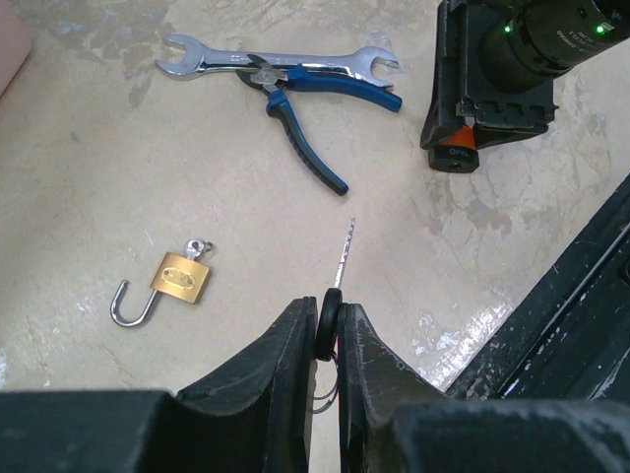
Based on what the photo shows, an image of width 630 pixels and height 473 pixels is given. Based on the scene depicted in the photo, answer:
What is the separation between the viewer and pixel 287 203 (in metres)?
0.375

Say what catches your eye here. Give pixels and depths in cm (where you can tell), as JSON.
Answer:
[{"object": "key", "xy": [345, 250]}, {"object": "desk", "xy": [55, 187], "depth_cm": 36.0}]

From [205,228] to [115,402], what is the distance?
0.338 m

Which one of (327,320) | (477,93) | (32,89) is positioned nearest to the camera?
(327,320)

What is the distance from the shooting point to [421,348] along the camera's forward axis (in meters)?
0.354

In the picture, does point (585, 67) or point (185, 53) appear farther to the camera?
point (585, 67)

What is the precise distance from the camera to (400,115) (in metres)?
0.409

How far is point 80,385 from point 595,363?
426mm

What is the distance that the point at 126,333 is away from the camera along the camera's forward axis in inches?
13.24

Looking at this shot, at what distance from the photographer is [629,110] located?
441mm

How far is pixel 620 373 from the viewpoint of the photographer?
1.164 ft

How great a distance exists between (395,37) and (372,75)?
6.1cm

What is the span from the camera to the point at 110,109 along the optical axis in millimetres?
381

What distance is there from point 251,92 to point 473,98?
0.665ft

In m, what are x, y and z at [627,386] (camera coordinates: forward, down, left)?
(0.352, 0.135, -0.280)

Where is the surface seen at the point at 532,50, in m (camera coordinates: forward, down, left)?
(0.250, -0.115, -0.135)

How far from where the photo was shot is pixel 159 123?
0.382 meters
